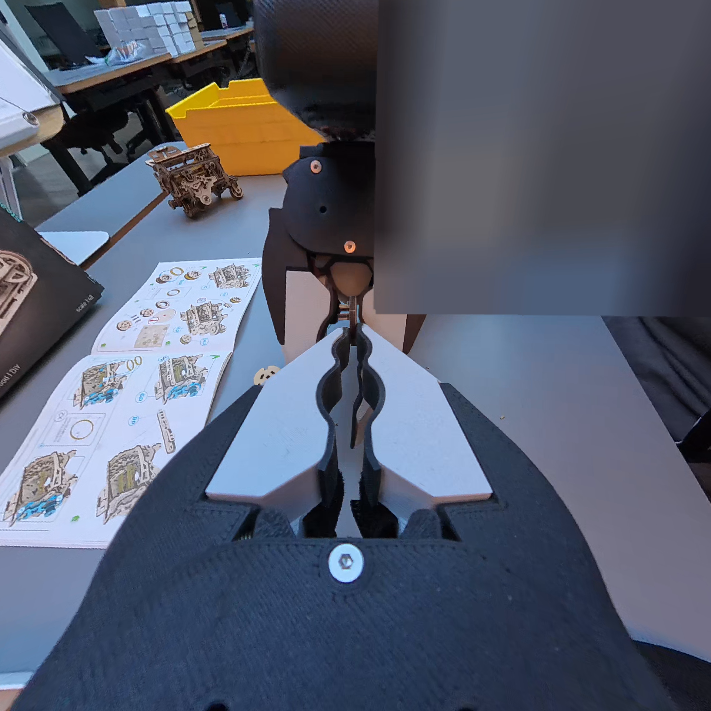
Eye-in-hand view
**Question:** distance from camera to the spot at pixel (78, 29) (centimeters)?
**Answer:** 264.3

**Question:** I'd like the distance from the camera to the spot at pixel (263, 361). (Unit: centimeters)
**Answer:** 26.6

**Question:** Checking: how far is the spot at pixel (449, 599) from my camera right now (centimeters)?
**Answer:** 4.6

**Question:** Depth of the spot at pixel (221, 272) from the viewer (centimeters)?
**Answer:** 35.9

**Question:** Give me the range from the camera to the spot at pixel (708, 670). (Unit: centimeters)
**Answer:** 12.3

**Question:** What is the depth value of the spot at pixel (5, 252) (centimeters)?
**Answer:** 26.0

